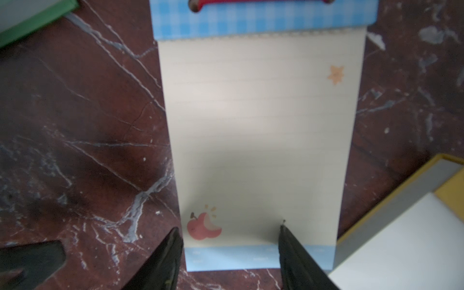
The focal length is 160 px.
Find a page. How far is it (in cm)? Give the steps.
Pixel: (261, 95)
Edge pixels: (261, 35), (277, 267)
Span in the image = √((277 − 261)² + (267 − 35)²) = 233 px
Physical span ≈ 12.5 cm
Depth = focal length × physical span / span in the image = 160 × 12.5 / 233 = 8.6 cm
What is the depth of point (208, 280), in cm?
12.4
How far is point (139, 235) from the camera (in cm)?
11.6
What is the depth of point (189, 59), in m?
0.075
